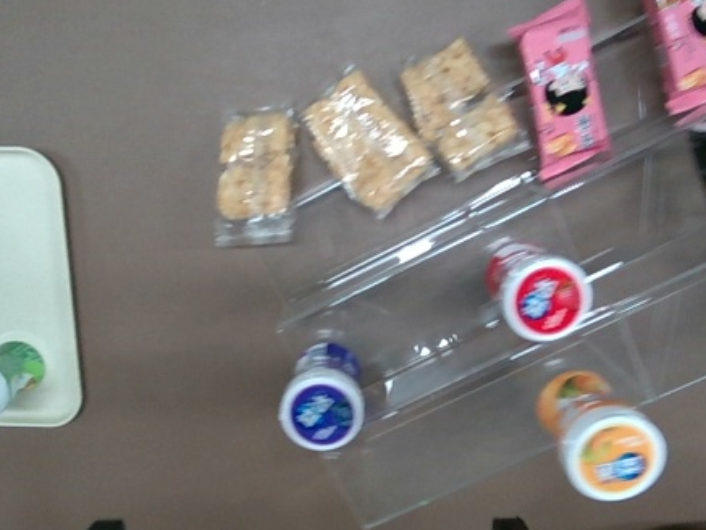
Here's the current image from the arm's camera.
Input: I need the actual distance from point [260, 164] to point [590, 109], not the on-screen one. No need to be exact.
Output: 26 cm
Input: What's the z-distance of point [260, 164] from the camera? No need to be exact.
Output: 52 cm
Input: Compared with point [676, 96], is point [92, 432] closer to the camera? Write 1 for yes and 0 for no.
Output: 0
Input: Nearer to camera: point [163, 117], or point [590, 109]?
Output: point [590, 109]
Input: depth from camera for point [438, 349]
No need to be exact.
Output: 58 cm
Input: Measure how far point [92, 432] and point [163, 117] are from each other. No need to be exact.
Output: 32 cm
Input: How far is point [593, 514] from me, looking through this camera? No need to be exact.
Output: 61 cm
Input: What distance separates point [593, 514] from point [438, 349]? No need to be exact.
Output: 24 cm
